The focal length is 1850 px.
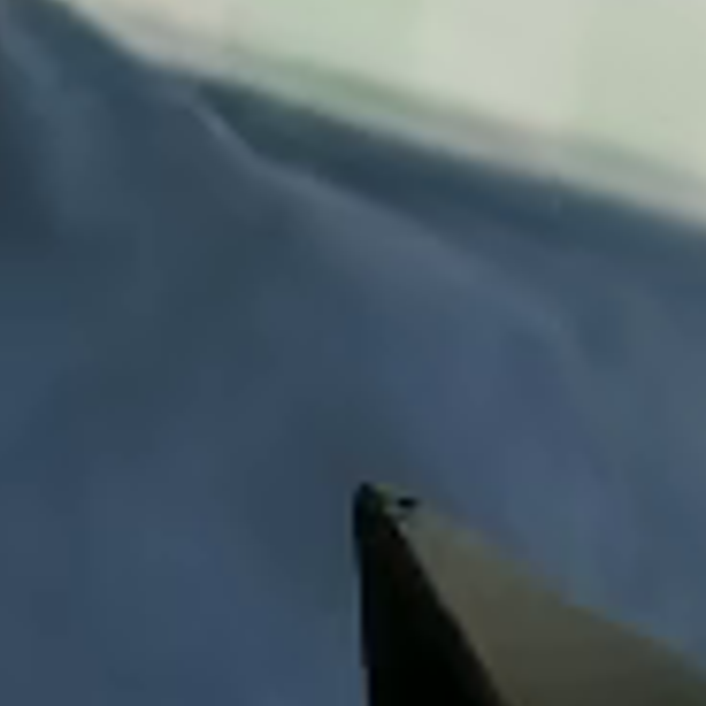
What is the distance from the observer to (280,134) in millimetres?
308

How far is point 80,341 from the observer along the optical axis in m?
0.284

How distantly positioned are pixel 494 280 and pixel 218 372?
0.064 m

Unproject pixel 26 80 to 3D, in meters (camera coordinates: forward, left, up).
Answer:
(0.266, 0.048, 0.040)

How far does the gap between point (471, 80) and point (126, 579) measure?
110mm

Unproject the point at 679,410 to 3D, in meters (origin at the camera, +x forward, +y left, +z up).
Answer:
(0.381, -0.065, -0.011)

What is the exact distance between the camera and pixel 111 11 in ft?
0.934

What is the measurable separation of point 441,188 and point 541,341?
0.123ft

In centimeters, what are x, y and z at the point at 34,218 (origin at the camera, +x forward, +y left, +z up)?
(27.2, 4.7, 2.0)

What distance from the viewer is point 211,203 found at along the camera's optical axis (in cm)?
29.5

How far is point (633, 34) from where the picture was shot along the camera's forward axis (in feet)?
1.185

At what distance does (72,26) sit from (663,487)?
16.6cm

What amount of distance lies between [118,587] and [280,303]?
5.4 centimetres

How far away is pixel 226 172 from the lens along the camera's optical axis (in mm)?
296

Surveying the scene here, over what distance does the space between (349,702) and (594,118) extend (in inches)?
4.69

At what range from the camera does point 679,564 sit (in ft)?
1.268

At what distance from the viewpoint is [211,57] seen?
0.298 m

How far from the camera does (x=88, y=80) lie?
0.277m
